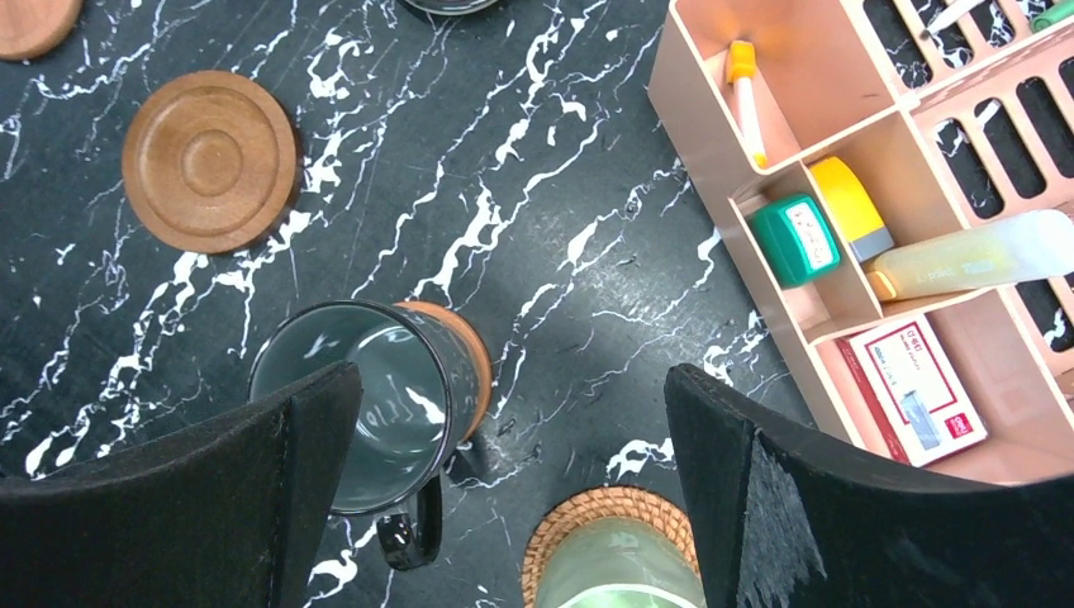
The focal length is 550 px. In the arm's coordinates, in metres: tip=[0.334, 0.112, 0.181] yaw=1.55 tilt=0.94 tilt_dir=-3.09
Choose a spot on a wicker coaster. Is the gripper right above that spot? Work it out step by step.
Wicker coaster: pixel (632, 503)
Where the gripper would land: (549, 357)
Error right in the picture: about 0.046 m
Error up in the picture: about -0.081 m
Picture right, in the arm's axes = (cos(yaw), sin(yaw)) = (cos(1.55), sin(1.55)) = (0.021, 1.000)
Picture up, in the arm's axes = (-sin(yaw), cos(yaw)) = (-1.000, 0.021)
Move = error right * picture right + error up * picture up = 0.046 * (0.021, 1.000) + (-0.081) * (-1.000, 0.021) = (0.082, 0.044) m
New position = tip + move = (0.334, 0.112) + (0.082, 0.044) = (0.416, 0.156) m
Length of the move = sqrt(0.082^2 + 0.044^2) = 0.093 m
Lined up (within 0.02 m)? 0.093 >= 0.02, so no
